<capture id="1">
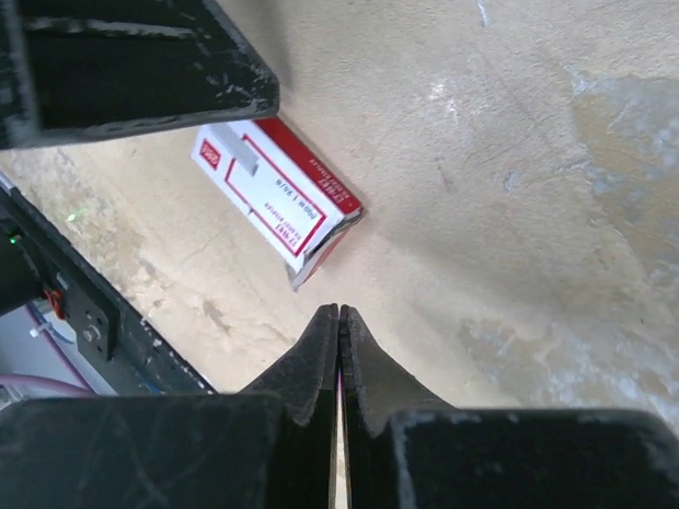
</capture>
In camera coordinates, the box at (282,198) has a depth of 17 cm.
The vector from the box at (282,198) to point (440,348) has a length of 8 cm.
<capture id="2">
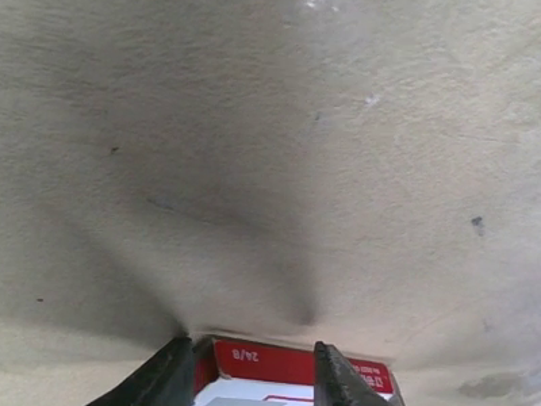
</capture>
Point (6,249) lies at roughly 10 cm from the camera.
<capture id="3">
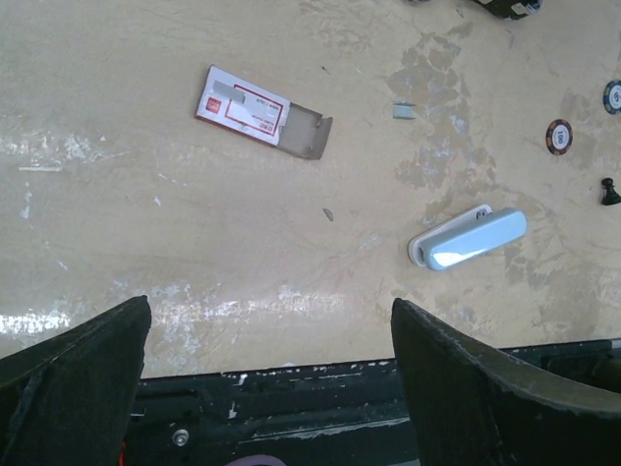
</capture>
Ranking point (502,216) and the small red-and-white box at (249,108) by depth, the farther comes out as point (502,216).
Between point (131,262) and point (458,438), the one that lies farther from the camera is point (131,262).
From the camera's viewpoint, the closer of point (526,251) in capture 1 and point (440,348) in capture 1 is point (526,251) in capture 1.
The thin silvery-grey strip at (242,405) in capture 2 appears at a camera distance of 16 cm.
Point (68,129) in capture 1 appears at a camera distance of 10 cm.
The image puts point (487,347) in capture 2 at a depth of 19 cm.
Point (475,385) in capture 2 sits 22 cm from the camera.
